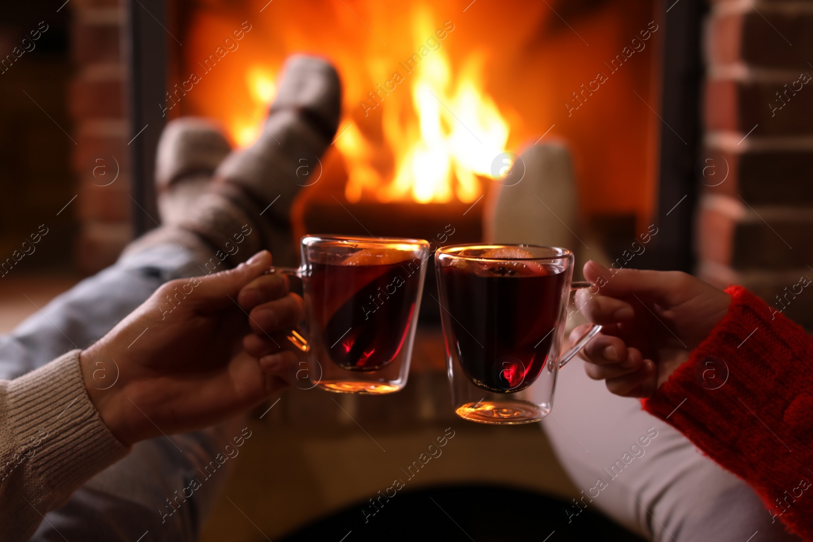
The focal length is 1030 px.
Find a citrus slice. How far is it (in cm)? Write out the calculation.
Pixel: (376, 257)
Edges: (341, 261), (410, 254)
Size in pixels = √((410 - 341)² + (261 - 254)²) = 69 px
Actual size ≈ 4.1 cm
Distance from the camera = focal length · actual size / size in pixels = 1030 · 4.1 / 69 = 61.2 cm
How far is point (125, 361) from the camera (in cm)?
63.2
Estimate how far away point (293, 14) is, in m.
1.200
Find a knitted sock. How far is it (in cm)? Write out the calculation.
Pixel: (272, 166)
Edges: (226, 251), (329, 64)
Size in pixels = √((329 - 226)² + (251 - 64)²) = 213 px
Actual size ≈ 23.3 cm
Distance from the camera = focal length · actual size / size in pixels = 1030 · 23.3 / 213 = 112.7 cm
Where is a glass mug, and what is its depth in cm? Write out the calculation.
Pixel: (505, 327)
Edges: (505, 245), (505, 423)
Size in pixels = 423 - 245 = 178 px
Actual size ≈ 10.2 cm
Distance from the camera = focal length · actual size / size in pixels = 1030 · 10.2 / 178 = 59.0 cm
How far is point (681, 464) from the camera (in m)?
0.713
